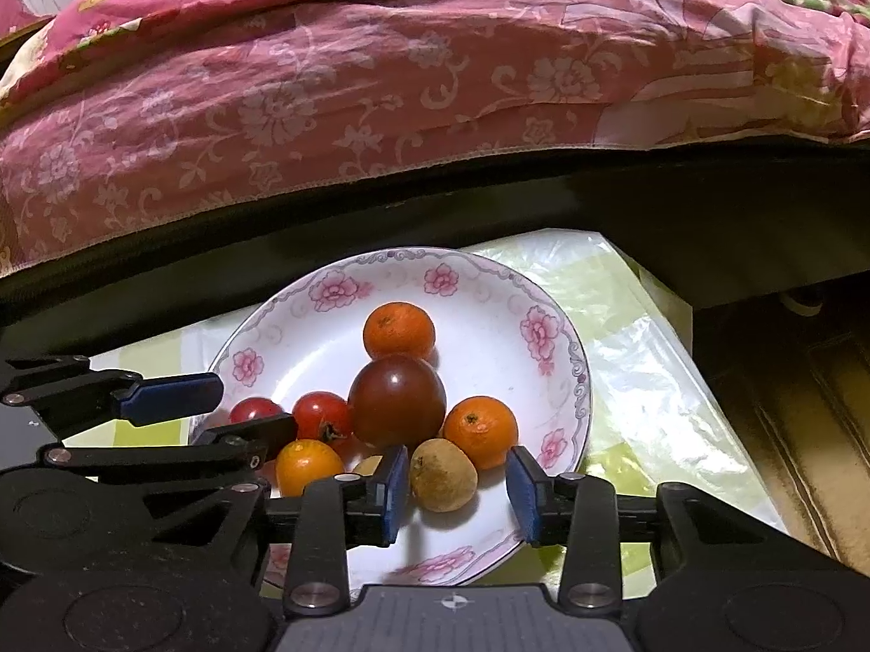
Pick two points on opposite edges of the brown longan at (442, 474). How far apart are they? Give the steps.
True size ≈ 2.9 cm
Edges: (435, 438), (450, 511)
Apparent size = √((450 − 435)² + (511 − 438)²) = 75 px
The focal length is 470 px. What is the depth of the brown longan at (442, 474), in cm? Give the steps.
Depth = focal length × true size / apparent size = 470 × 2.9 / 75 = 18.2 cm
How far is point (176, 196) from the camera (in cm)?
23.9
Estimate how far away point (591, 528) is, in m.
0.08
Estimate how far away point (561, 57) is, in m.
0.23
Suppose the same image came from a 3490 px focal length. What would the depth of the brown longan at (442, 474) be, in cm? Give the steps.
Depth = focal length × true size / apparent size = 3490 × 2.9 / 75 = 134.9 cm
